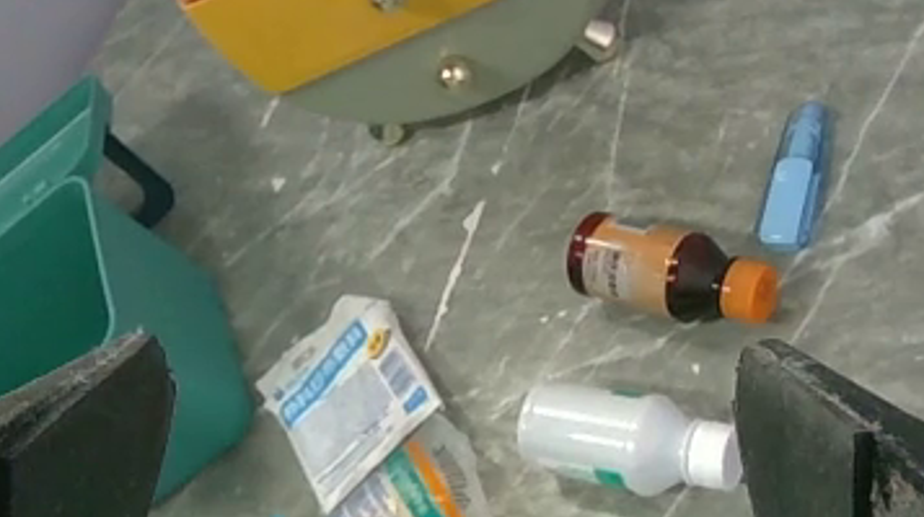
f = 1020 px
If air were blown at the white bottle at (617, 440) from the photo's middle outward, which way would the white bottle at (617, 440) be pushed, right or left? right
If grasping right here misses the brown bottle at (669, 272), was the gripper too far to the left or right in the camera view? left
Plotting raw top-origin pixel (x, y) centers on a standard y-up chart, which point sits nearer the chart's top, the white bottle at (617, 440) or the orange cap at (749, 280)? the white bottle
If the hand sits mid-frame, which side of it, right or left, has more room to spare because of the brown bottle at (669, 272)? left
